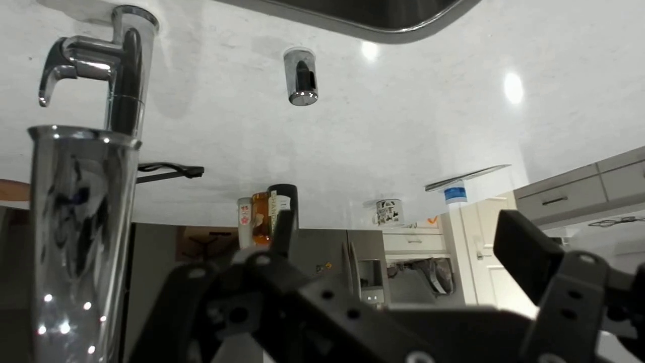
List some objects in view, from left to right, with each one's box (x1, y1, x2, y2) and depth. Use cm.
black eyeglasses: [137, 162, 205, 184], 89.8 cm
white bottle: [237, 198, 254, 249], 116.9 cm
dark glass bottle: [267, 184, 298, 238], 106.9 cm
stainless steel refrigerator: [289, 229, 390, 307], 282.4 cm
white patterned mug: [372, 199, 405, 228], 129.9 cm
white door: [461, 192, 537, 318], 335.2 cm

